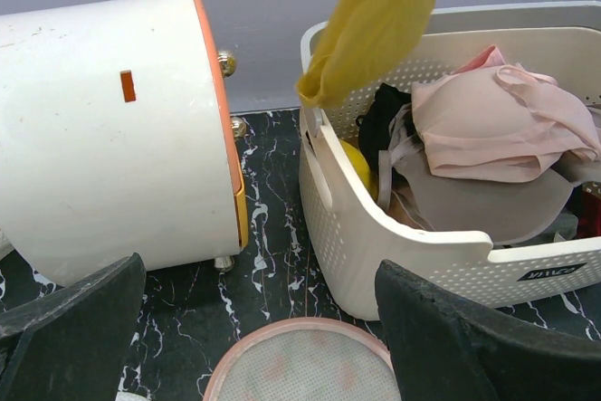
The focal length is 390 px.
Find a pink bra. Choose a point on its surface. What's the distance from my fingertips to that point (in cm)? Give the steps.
Where the fingertips would meet: pixel (257, 270), depth ≈ 14.9 cm
Pink bra: pixel (500, 121), depth ≈ 35.3 cm
Ahead = object depth - fingertip depth = 35.3 - 14.9 = 20.4 cm
Right of the fingertips ≈ 21.8 cm
Down from the fingertips ≈ -10.9 cm
Distance = √(ahead² + right² + down²) = √(20.4² + 21.8² + (-10.9)²) = 31.8 cm
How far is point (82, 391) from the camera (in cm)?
10.1
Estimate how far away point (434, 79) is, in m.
0.46
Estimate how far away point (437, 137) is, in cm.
36.4
